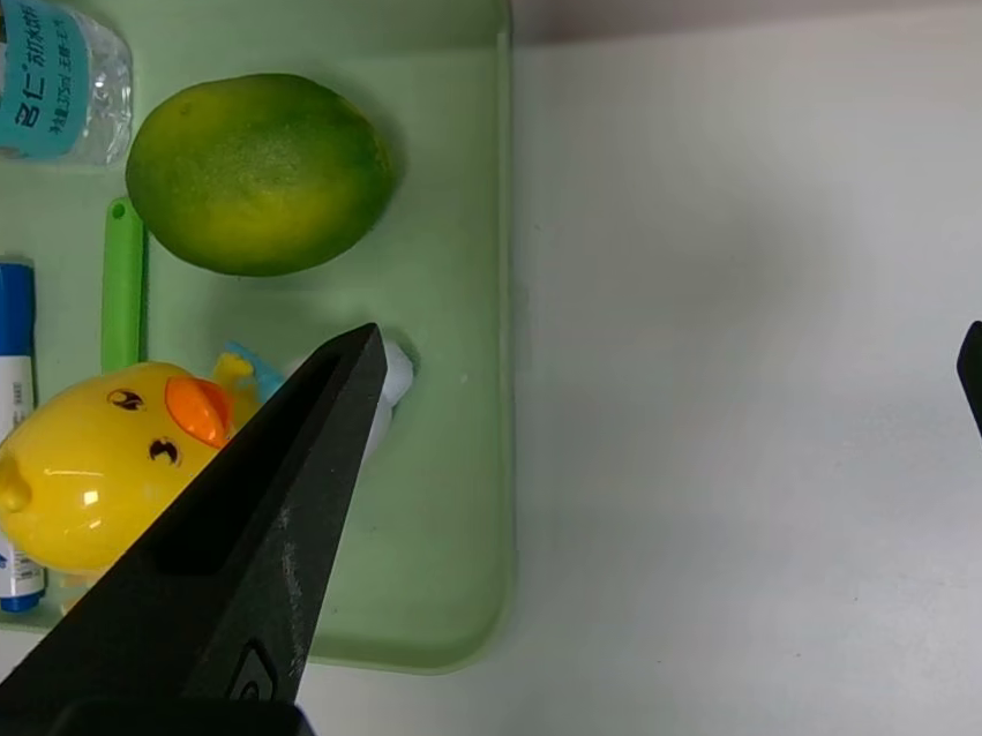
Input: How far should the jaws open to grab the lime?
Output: 83 millimeters
